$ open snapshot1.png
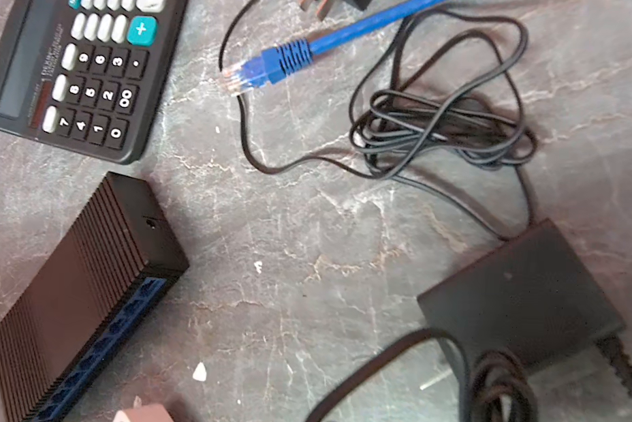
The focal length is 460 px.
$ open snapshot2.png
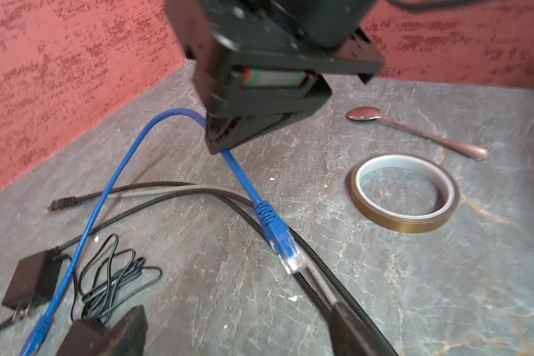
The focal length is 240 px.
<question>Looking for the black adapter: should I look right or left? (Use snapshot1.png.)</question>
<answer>right</answer>
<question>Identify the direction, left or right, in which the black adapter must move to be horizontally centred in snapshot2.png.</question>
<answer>right</answer>
